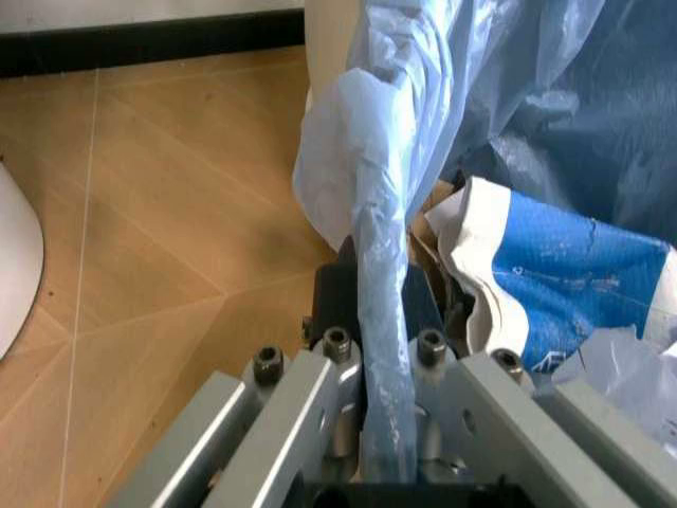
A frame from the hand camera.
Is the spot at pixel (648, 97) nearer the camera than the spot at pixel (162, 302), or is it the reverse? spot at pixel (648, 97)
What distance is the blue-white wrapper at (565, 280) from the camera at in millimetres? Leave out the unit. 174
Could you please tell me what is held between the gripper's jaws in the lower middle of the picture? It is a bunched-up strip of thin, translucent plastic, like part of a plastic bag.
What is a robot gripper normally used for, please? Grasping and holding objects.
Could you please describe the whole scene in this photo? A metal gripper with several bolts is holding a strip of translucent plastic above a brown floor with pale seam lines. To the right are a crumpled item in blue and white and some more thin plastic. A dark strip runs along the base of the wall at the top left.
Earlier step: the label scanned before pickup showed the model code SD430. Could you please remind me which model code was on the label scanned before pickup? SD430.
